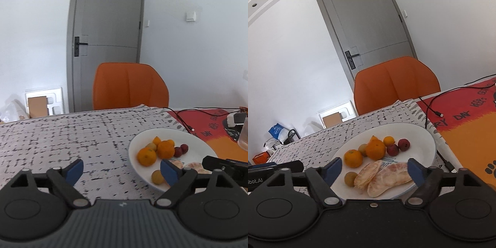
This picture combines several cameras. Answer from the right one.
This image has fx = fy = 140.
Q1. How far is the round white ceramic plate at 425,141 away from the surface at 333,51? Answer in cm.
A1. 163.6 centimetres

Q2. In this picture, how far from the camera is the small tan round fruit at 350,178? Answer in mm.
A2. 236 millimetres

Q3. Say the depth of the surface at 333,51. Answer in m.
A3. 1.498 metres

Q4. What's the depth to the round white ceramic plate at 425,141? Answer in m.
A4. 0.246 metres

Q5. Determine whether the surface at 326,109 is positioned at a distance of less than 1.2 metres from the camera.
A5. no

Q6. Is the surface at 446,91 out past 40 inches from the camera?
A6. no

